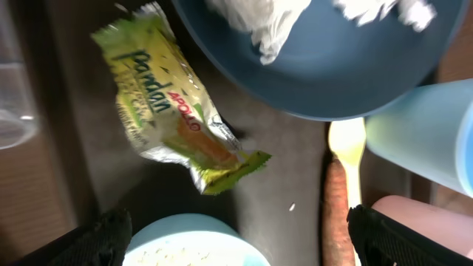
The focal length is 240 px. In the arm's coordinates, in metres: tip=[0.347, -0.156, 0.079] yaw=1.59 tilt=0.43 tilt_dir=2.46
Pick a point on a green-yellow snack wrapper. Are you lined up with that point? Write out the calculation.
Green-yellow snack wrapper: at (178, 133)
Going straight down, the gripper lands at: (216, 185)
Gap right in the picture ≈ -0.019 m
Gap up in the picture ≈ 0.025 m
Picture right, in the arm's axes = (cos(yaw), sin(yaw)) = (cos(1.59), sin(1.59)) = (-0.019, 1.000)
Picture up, in the arm's axes = (-sin(yaw), cos(yaw)) = (-1.000, -0.019)
Move = gap right * picture right + gap up * picture up = -0.019 * (-0.019, 1.000) + 0.025 * (-1.000, -0.019) = (-0.025, -0.019) m
Goal = tip + move = (0.347, -0.156) + (-0.025, -0.019) = (0.322, -0.175) m
Distance to move = sqrt((-0.025)^2 + (-0.019)^2) = 0.031 m
Lined up (within 0.02 m)? 0.031 >= 0.02, so no
